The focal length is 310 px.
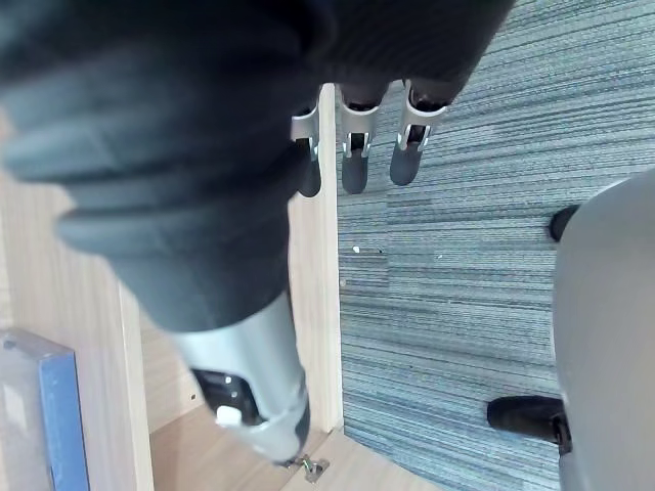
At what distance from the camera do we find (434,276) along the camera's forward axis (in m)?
0.607

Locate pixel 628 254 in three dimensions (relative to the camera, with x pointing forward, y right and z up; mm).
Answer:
(97, 99, 1)

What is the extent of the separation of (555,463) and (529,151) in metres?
0.534

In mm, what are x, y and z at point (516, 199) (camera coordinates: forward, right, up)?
(525, 336, 97)

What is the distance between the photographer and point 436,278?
0.605m

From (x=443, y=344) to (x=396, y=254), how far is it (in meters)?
0.199

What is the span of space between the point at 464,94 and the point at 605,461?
0.586 meters

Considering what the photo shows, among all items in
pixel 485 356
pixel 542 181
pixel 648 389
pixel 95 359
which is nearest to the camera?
pixel 648 389

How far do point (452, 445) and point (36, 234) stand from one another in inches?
31.03

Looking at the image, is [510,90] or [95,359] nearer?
[95,359]

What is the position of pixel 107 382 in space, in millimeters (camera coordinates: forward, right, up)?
(348, -235, -140)

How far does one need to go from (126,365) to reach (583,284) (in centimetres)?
38.9

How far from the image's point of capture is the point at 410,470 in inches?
26.28

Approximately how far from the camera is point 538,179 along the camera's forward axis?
1.658 feet

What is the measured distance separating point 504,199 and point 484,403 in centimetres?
37.6

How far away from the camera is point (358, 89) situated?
0.374 feet

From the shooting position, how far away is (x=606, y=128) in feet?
1.495

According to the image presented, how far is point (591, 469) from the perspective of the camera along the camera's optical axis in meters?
0.127

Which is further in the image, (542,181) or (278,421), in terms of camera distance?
(542,181)

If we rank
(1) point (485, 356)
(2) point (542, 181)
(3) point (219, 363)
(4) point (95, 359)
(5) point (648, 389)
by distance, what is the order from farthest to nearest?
(1) point (485, 356), (2) point (542, 181), (4) point (95, 359), (5) point (648, 389), (3) point (219, 363)

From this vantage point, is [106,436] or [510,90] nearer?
[106,436]

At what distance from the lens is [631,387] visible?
0.117 m

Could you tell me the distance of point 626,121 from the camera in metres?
0.442
